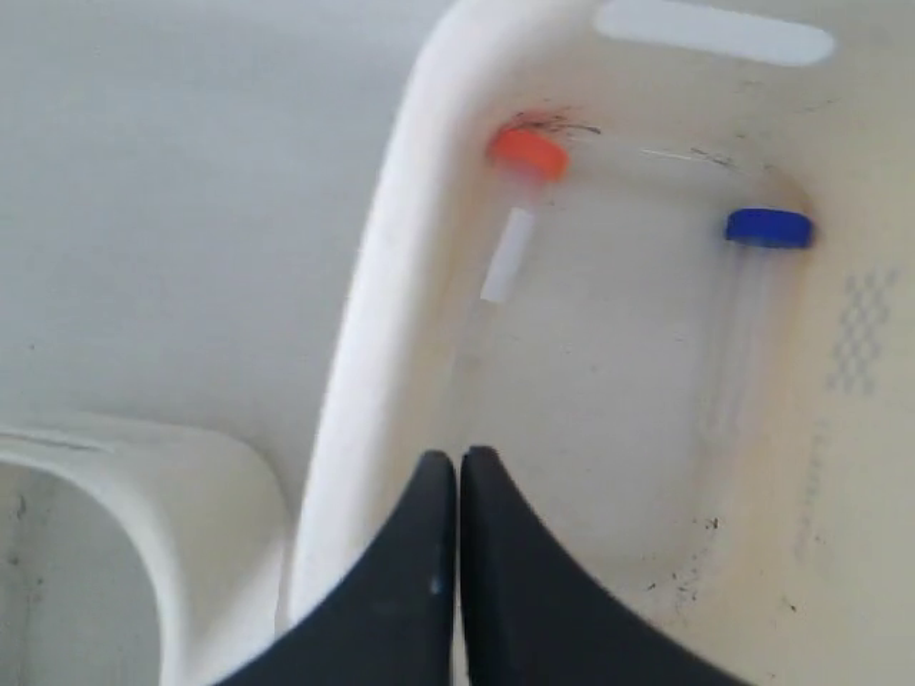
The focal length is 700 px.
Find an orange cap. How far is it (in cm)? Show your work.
Pixel: (528, 152)
Edges: (495, 137), (566, 165)
Apparent span = √((566 − 495)² + (165 − 137)²) = 76 px
Actual span ≈ 3.6 cm
Distance from the camera = focal length × actual span / apparent span = 700 × 3.6 / 76 = 33.2 cm
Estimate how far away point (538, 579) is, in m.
0.078
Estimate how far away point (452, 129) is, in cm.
25.8
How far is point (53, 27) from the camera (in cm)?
37.0
